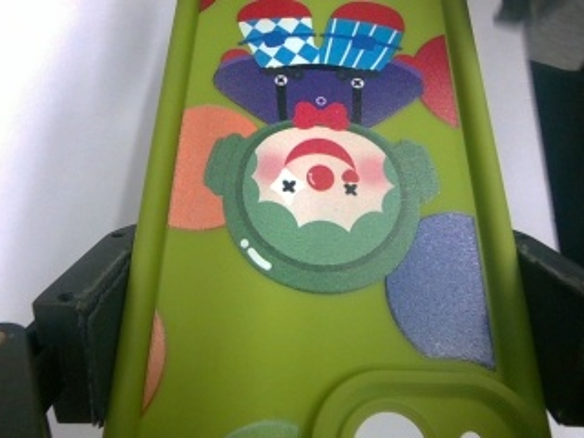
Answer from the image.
[INFO] estimated depth of point column 510, row 300: 7.0 cm
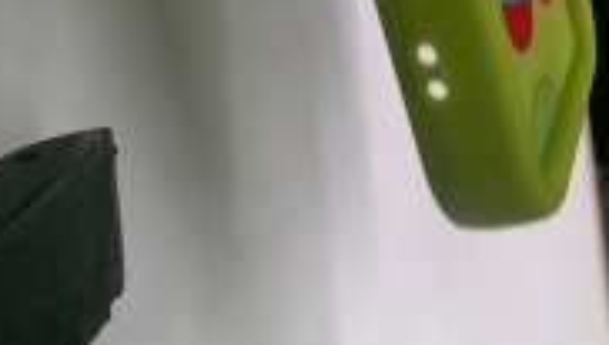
[INFO] estimated depth of point column 403, row 175: 22.8 cm
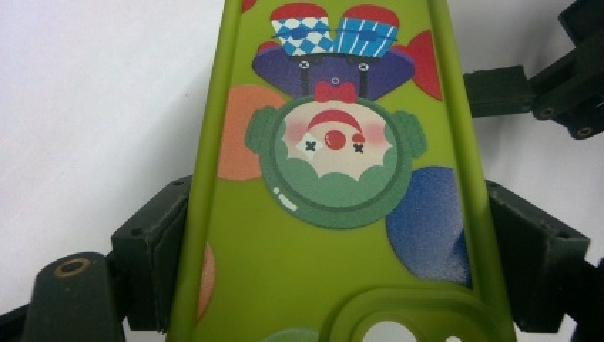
[INFO] estimated depth of point column 207, row 81: 17.7 cm
